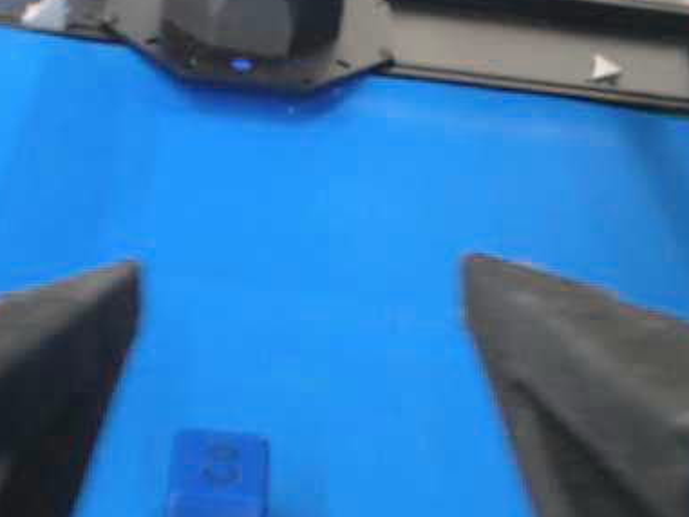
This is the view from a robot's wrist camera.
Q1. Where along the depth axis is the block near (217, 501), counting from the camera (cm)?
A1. 43.2cm.

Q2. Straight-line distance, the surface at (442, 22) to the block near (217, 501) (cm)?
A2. 50.7cm.

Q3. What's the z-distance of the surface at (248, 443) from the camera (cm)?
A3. 45.4cm.

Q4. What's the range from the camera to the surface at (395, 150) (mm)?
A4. 710mm.

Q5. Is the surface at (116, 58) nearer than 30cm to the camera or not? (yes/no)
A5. No.

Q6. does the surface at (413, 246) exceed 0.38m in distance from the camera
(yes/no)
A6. Yes.

